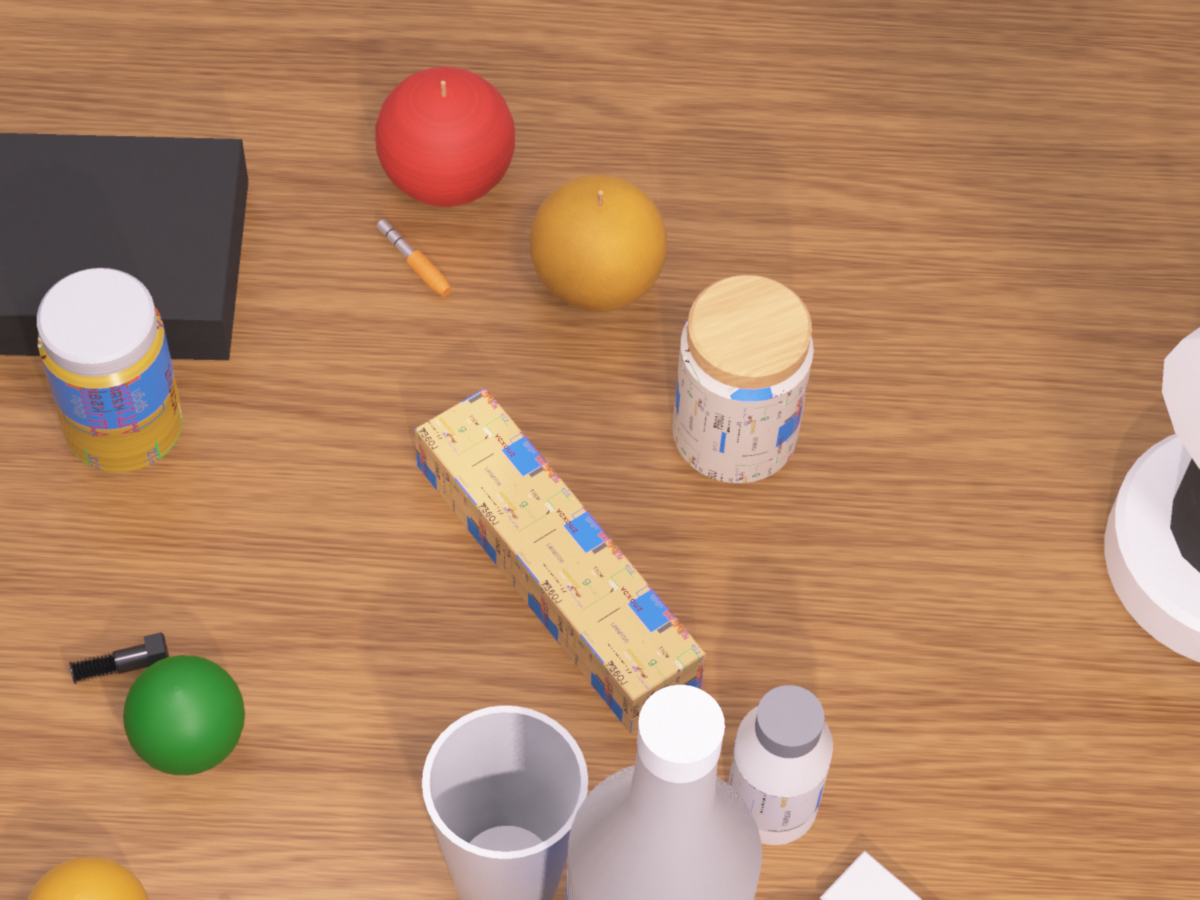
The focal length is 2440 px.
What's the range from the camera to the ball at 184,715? It's 1.13 metres away.
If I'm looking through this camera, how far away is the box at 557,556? Maybe 1.19 metres.
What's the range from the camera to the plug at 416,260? Somewhere near 1.32 metres.
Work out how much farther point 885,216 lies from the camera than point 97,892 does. Close to 0.28 metres.
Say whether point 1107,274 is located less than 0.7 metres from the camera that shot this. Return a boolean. False
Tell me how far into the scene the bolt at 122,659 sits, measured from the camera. Around 1.18 metres.
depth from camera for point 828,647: Looks like 1.21 metres.
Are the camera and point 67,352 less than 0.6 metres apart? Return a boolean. False
